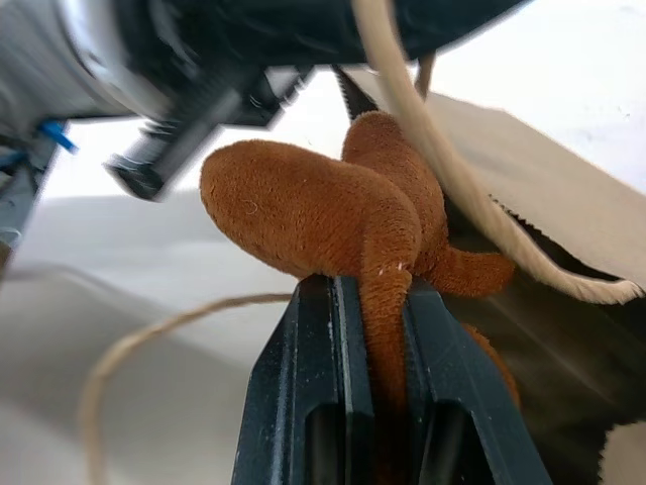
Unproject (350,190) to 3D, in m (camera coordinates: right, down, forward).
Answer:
(0.007, -0.011, 0.086)

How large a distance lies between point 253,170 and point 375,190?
0.095ft

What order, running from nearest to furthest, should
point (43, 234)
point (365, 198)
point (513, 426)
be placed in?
point (513, 426) → point (365, 198) → point (43, 234)

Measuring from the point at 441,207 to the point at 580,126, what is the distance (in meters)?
0.307

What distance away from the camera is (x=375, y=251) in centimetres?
7.6

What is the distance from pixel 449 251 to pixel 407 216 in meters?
0.033

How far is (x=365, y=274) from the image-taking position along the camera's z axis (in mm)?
74

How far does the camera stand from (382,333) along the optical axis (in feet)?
0.216

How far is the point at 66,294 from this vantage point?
26.0 centimetres

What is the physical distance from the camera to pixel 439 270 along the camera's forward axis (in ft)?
0.350

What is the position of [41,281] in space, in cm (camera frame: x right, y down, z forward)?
(-19.1, 2.7, 27.1)

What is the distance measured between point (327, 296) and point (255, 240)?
2.6cm

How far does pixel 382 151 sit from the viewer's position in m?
0.110

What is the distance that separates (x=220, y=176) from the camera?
0.094 m

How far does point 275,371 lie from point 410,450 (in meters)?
0.024

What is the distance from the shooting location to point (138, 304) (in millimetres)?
243

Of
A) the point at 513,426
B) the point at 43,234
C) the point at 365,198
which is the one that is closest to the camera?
the point at 513,426

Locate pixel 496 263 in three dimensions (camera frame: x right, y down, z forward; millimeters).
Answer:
(51, 6, 113)

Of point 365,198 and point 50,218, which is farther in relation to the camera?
point 50,218

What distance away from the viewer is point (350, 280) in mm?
76

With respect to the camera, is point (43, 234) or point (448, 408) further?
point (43, 234)

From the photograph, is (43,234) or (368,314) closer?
(368,314)

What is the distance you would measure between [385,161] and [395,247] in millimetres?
39
